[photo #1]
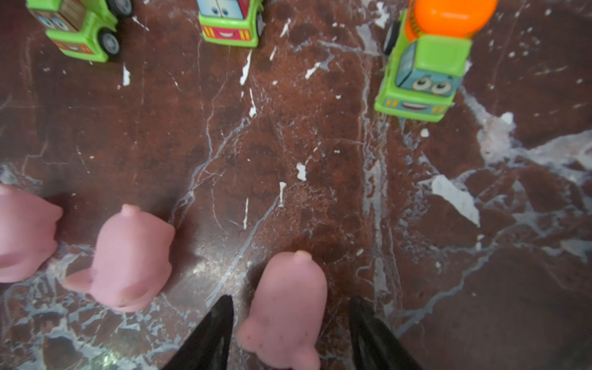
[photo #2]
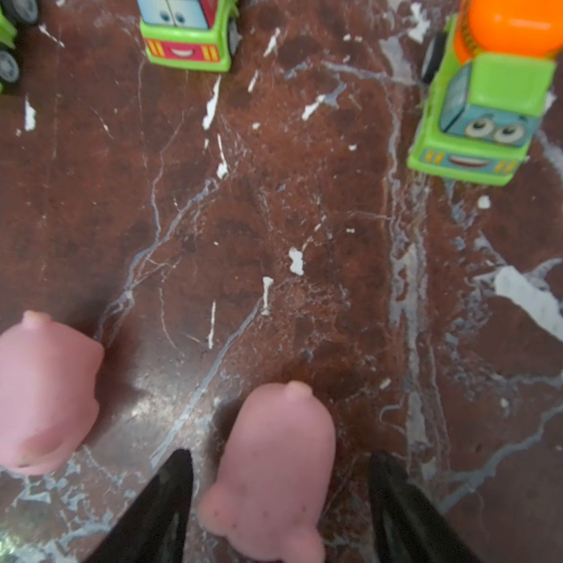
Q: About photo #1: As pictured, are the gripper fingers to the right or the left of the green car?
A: left
